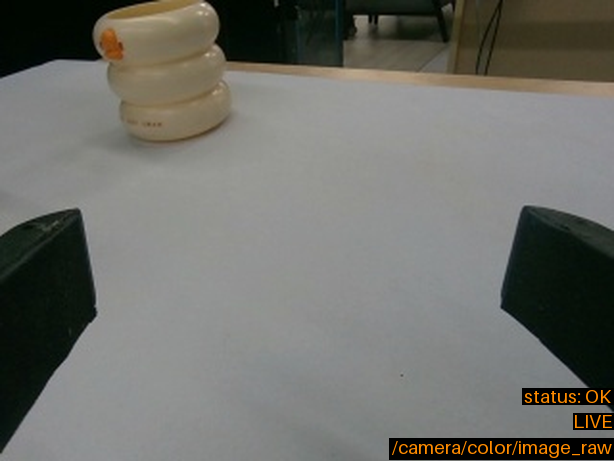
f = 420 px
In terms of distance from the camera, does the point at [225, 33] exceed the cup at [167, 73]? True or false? true
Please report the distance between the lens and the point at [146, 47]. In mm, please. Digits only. 301
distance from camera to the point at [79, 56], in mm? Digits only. 901
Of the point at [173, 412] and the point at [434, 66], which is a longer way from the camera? point at [434, 66]
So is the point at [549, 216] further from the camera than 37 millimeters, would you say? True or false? true
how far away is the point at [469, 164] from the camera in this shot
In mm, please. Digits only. 283
